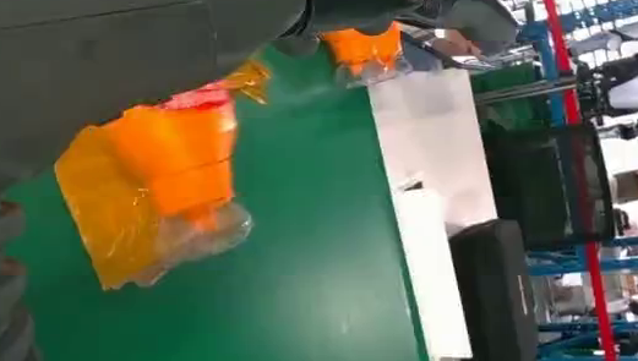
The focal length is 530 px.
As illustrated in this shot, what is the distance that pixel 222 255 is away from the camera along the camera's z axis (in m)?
0.434

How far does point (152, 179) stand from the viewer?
0.365 metres

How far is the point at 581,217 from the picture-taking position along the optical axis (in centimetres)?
162.5

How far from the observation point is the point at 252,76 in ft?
1.612

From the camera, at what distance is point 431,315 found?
714mm

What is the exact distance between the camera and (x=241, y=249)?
452 mm

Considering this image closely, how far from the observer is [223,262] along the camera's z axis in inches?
17.03

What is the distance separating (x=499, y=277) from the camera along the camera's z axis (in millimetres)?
798

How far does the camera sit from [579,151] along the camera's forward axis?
161.8cm
